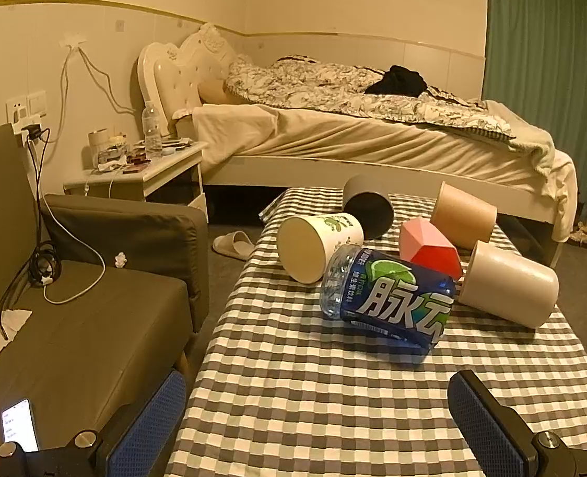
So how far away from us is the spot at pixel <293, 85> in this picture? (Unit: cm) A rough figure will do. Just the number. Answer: 161
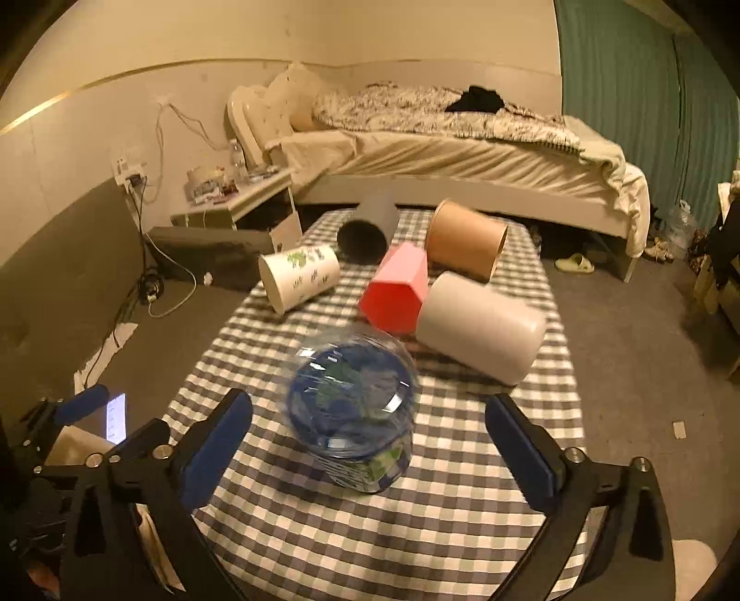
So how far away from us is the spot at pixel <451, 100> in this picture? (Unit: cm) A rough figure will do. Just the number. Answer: 136
